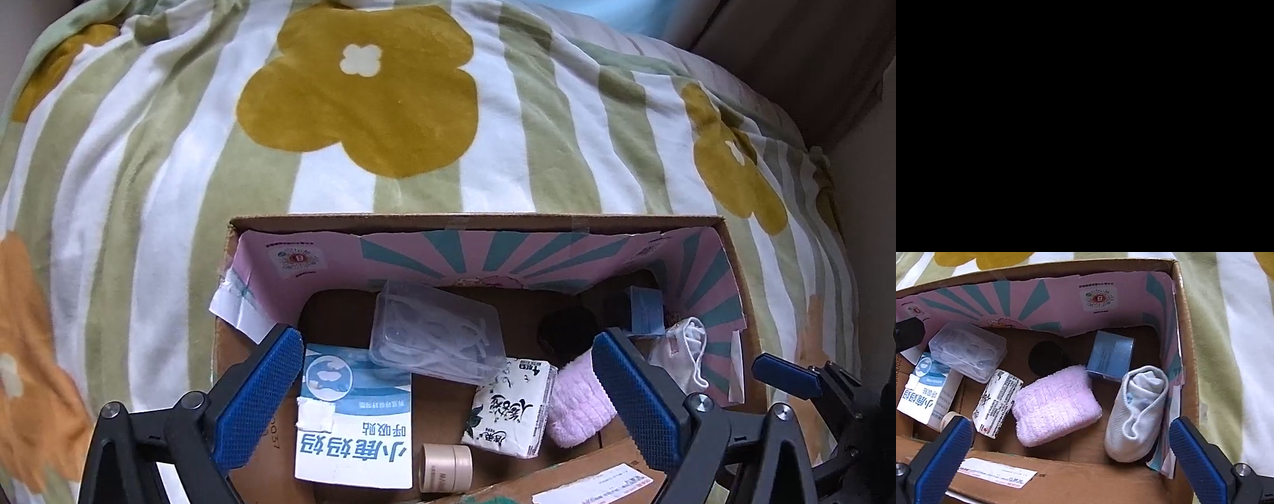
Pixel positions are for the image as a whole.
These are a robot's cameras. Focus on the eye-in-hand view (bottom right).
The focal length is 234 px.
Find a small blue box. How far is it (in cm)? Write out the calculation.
Location: (1110, 359)
Opposite edges: (1104, 379), (1114, 333)
Apparent size = √((1114 - 1104)² + (379 - 333)²) = 47 px
True size ≈ 4.0 cm
Depth = focal length × true size / apparent size = 234 × 4.0 / 47 = 19.9 cm
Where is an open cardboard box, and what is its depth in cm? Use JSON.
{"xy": [1075, 497], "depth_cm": 12.4}
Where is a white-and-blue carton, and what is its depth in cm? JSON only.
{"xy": [927, 393], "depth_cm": 22.2}
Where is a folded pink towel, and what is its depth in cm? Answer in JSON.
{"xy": [1054, 405], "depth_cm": 19.2}
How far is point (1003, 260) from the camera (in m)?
0.315
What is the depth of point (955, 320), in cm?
25.1
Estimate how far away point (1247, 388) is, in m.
0.183
